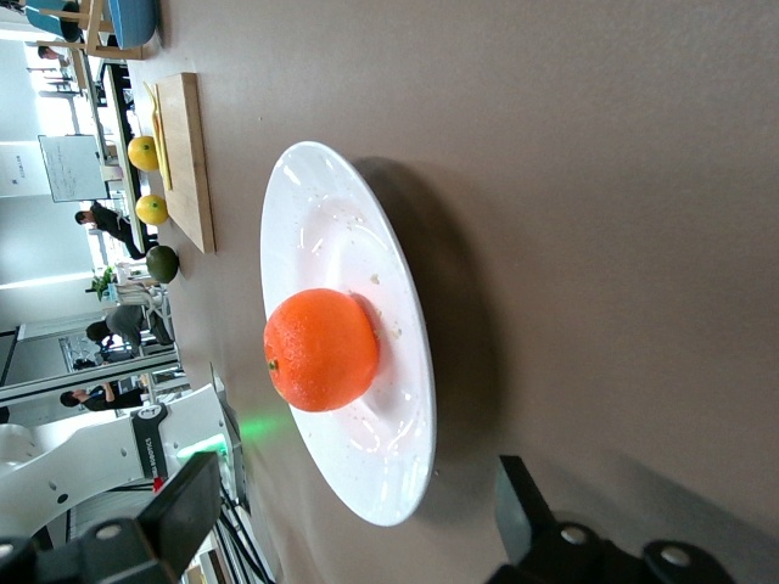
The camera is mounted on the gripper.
Input: Which one is closer up, the white plate or the orange? Reply in plain English.
Output: Comparing the white plate and the orange, the smaller distance from the camera belongs to the orange.
Input: Find the true width of the orange. (in cm) Reply in plain English.
Output: The orange is approximately 6.6 cm in width.
